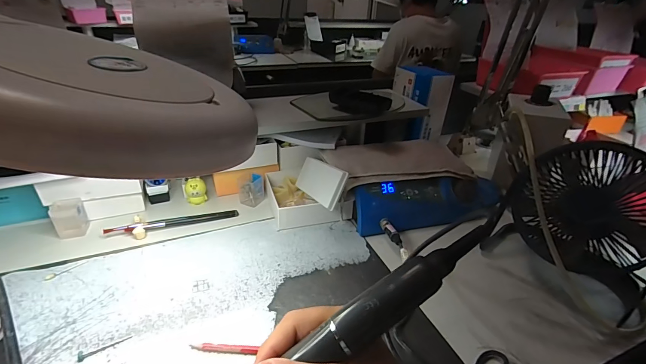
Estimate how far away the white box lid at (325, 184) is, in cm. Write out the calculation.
Edge pixels: (299, 174), (342, 193)
Actual size ≈ 7.6 cm
Size in pixels = √((342 - 299)² + (193 - 174)²) = 47 px
Focal length ≈ 330 px
Depth = focal length · actual size / size in pixels = 330 · 7.6 / 47 = 53.4 cm
